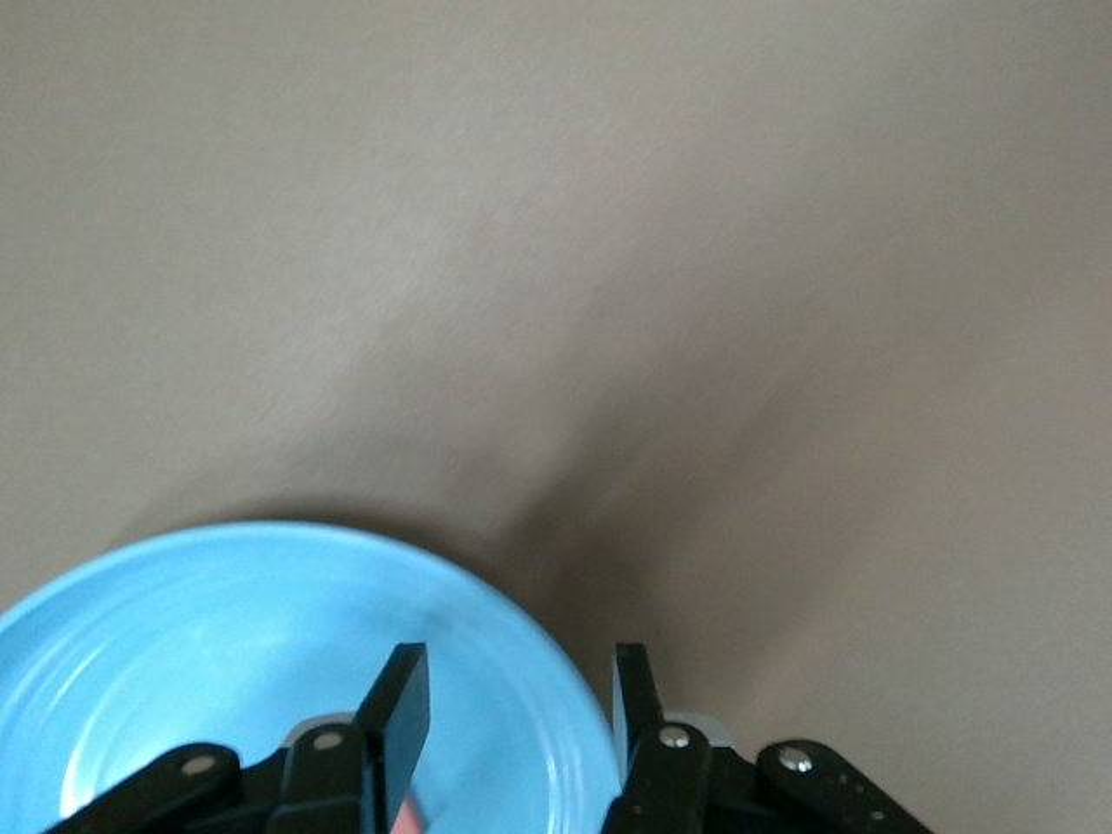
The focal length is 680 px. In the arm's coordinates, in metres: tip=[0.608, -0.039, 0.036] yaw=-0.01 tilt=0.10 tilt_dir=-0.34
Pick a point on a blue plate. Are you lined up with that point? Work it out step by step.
Blue plate: at (230, 633)
Spot straight below the gripper: (516, 636)
Error right in the picture ≈ -0.082 m
Error up in the picture ≈ -0.001 m
Picture right, in the arm's axes = (cos(yaw), sin(yaw)) = (cos(-0.01), sin(-0.01)) = (1.000, -0.010)
Picture up, in the arm's axes = (-sin(yaw), cos(yaw)) = (0.010, 1.000)
Move = error right · picture right + error up · picture up = -0.082 · (1.000, -0.010) + (-0.001) · (0.010, 1.000) = (-0.082, 0.000) m
Goal = tip + move = (0.608, -0.039) + (-0.082, 0.000) = (0.526, -0.039) m
Length of the move = √((-0.082)² + 0.000²) = 0.082 m
Lined up (within 0.02 m)? 0.082 ≥ 0.02, so no
